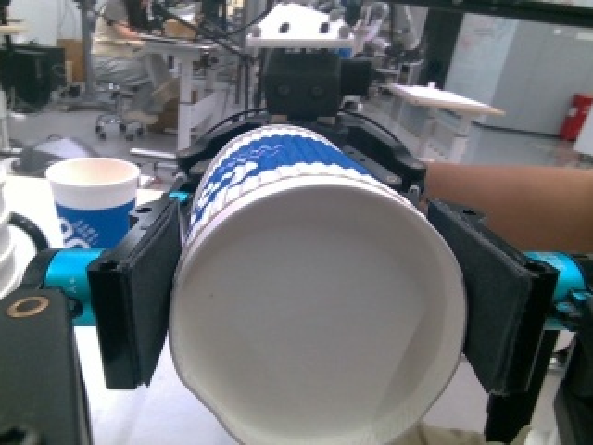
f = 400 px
Does pixel column 280, row 319 sit beyond the 100mm mark from the camera? Return a boolean.

false

What's the depth of pixel column 315, row 245 in this frame, in mm?

81mm from the camera.

Checking: how far is pixel column 21, row 186 from pixel column 315, row 245, in mm?

Around 576mm.

What's the distance from my viewpoint to pixel column 50, row 93, in mm?

The depth is 3616mm.

Checking: how far is pixel column 215, row 321 from my camera right now, in mm?

It's roughly 82mm from the lens.

Does pixel column 388, row 269 lie farther from the camera than pixel column 112, row 78? Return a boolean.

false

Depth of pixel column 21, row 186 from the viewer, in mm?

Depth: 514mm.

